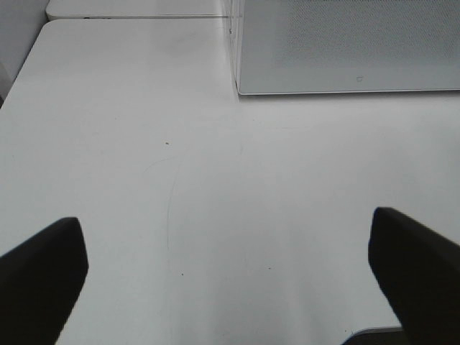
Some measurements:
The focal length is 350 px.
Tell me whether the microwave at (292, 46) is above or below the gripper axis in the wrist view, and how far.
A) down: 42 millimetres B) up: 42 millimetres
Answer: B) up: 42 millimetres
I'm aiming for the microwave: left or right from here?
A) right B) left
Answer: A) right
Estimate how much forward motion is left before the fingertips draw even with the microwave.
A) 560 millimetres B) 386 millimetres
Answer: B) 386 millimetres
